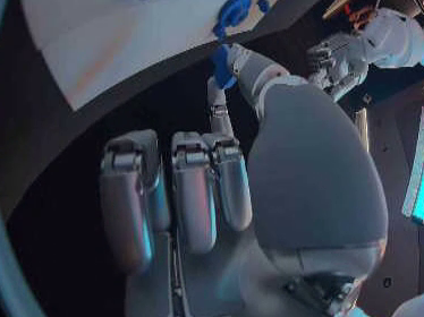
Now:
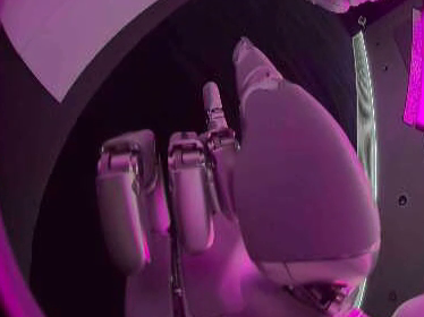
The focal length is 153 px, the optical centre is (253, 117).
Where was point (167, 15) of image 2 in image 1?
[202, 59]
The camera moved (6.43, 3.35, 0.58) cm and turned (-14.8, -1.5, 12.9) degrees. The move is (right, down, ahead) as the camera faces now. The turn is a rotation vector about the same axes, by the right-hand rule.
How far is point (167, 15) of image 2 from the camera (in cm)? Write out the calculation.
Same point in image 1: (202, 59)
Lens distortion: too large to triangulate
Depth ≈ 30.6 cm
